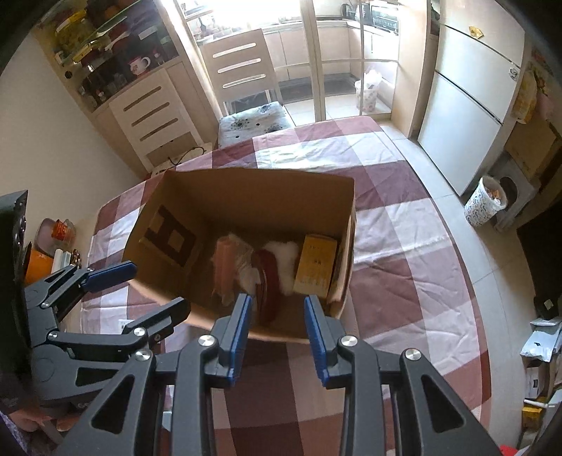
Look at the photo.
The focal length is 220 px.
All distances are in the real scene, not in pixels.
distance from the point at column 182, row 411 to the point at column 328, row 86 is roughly 99 in
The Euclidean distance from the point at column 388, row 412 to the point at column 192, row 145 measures 51 in.
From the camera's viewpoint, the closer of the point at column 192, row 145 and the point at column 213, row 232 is the point at column 213, row 232.
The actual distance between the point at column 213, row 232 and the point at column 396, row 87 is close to 71 in.
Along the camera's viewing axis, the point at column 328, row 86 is 70 in out.
